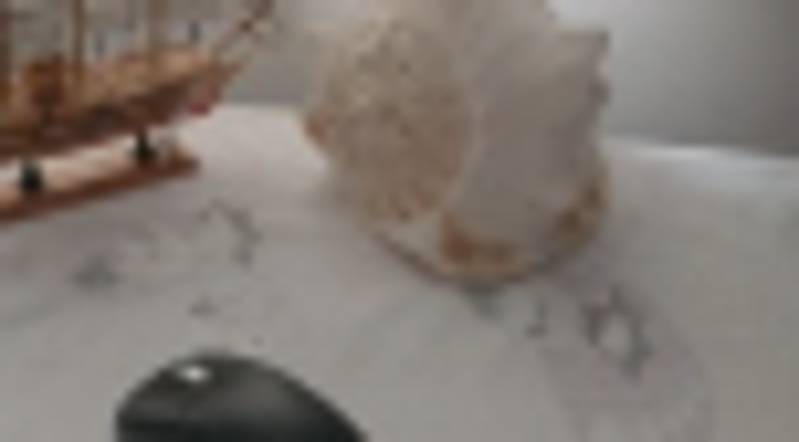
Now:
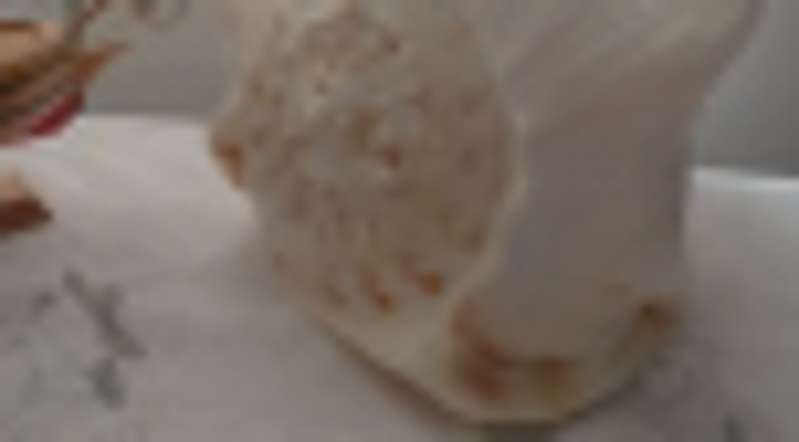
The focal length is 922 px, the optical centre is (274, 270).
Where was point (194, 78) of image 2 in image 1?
[292, 80]
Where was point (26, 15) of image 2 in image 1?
[188, 43]
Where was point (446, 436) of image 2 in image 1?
[436, 285]
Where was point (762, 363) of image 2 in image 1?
[647, 260]
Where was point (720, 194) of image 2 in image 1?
[643, 159]
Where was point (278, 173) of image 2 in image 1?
[342, 140]
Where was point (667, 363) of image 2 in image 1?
[581, 257]
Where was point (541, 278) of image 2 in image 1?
[489, 197]
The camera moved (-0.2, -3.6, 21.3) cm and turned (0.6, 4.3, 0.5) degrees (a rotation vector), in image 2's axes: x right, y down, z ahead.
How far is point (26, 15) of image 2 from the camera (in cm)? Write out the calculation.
In image 1: (188, 43)
Lens distortion: too large to triangulate
Depth by eye ≈ 32.7 cm
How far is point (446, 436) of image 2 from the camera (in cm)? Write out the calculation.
In image 1: (436, 285)
Lens distortion: small
Corrected for the turn = (436, 285) rotated by (-0.6, -4.3, -0.5) degrees = (366, 293)
Shift in y = 293 - 436 = -143 px
Pixels from centre = 293 - 270 = 23 px
Depth = (focal length · move down - pixels from centre · move ahead) / shift = (922 · (-3.6) - 23 · 21.3) / (-143) = (-3319.2 - 489.9) / (-143) = -3809.1 / (-143) = 26.6 cm
